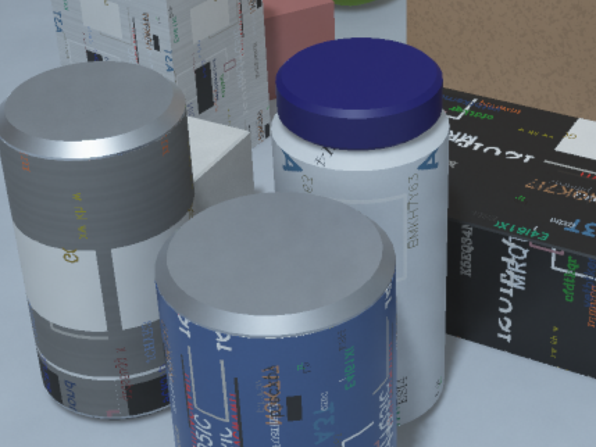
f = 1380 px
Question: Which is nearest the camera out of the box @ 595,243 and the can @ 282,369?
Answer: Pretty sure it's the can.

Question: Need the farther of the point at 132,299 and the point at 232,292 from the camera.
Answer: The point at 132,299 is farther.

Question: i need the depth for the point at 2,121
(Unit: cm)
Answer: It's 47.5 cm away.

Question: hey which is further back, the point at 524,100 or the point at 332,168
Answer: The more distant is the point at 524,100.

